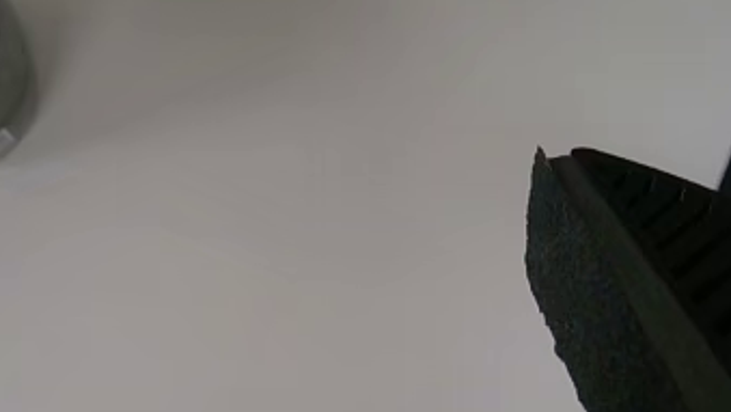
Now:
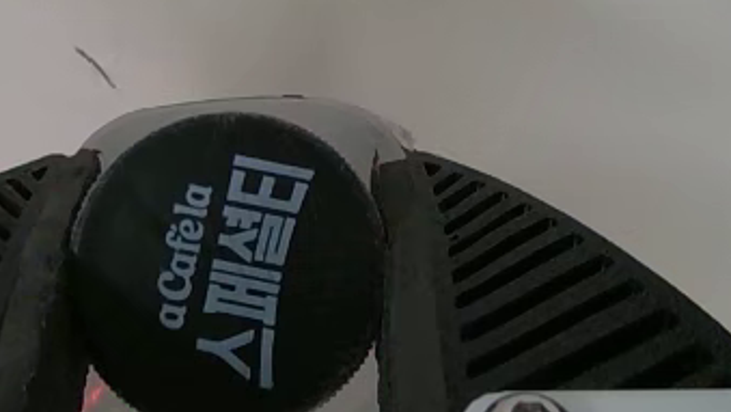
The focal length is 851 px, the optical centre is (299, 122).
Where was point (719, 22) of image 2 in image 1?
out of view
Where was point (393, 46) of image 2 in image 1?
out of view
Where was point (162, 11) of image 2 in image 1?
out of view
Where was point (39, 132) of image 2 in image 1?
out of view
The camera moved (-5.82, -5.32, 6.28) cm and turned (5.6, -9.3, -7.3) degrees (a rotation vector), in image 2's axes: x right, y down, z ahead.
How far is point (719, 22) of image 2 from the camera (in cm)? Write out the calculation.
Same point in image 1: out of view, so can't triangulate
Depth: about 32.5 cm
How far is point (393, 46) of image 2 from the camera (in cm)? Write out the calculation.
Same point in image 1: out of view, so can't triangulate
Depth: about 31.8 cm
